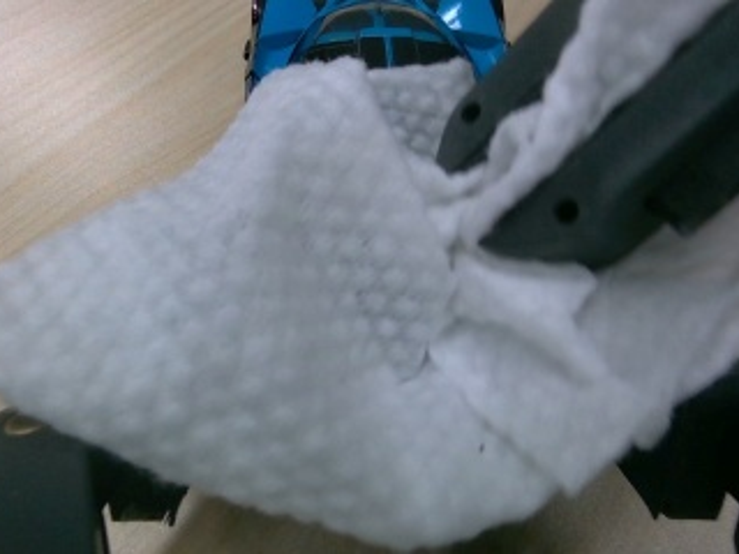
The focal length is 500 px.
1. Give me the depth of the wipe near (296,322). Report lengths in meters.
About 0.06 metres
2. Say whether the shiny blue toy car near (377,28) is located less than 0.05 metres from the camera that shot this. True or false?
False
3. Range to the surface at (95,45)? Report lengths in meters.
About 0.16 metres
